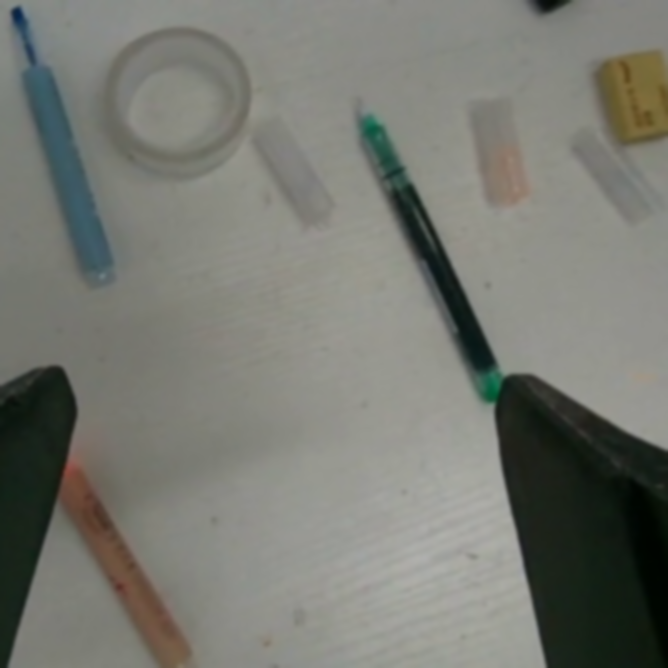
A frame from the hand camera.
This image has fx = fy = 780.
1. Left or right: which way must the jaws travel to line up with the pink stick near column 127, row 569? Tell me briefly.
The answer is left.
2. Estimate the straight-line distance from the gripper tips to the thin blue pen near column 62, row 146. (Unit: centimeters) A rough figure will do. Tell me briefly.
About 17 cm straight-line.
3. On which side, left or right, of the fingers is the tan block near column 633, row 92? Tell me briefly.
Right, I think.
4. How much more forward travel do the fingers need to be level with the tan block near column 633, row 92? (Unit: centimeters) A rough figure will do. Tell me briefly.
Approximately 17 cm.
